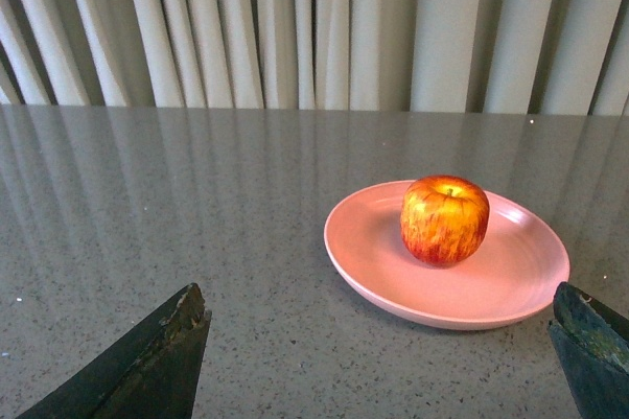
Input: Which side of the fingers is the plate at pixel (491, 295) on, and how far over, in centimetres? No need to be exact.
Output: right by 11
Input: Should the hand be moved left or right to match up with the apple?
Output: right
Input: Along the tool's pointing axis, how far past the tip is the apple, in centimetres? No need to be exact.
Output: 18
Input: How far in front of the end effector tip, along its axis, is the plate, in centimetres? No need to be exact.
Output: 16
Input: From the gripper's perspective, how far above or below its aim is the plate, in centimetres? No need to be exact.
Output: down by 15
